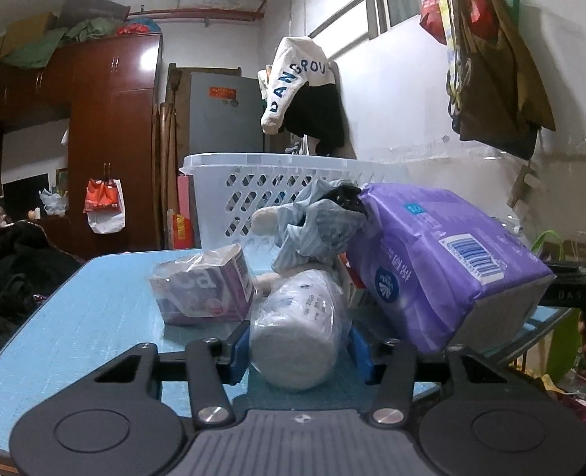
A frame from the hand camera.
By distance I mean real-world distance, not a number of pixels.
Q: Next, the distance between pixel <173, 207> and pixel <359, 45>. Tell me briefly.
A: Around 210.6 centimetres.
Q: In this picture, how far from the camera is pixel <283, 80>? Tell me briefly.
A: 132.8 centimetres.
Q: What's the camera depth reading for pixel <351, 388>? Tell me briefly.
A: About 13.6 centimetres.
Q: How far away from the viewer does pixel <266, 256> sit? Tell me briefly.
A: Maybe 32.8 centimetres.
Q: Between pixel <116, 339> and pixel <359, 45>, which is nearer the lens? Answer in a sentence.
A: Pixel <116, 339> is closer.
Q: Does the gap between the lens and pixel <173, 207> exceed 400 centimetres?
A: no
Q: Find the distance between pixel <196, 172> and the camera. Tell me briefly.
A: 30.1 centimetres.
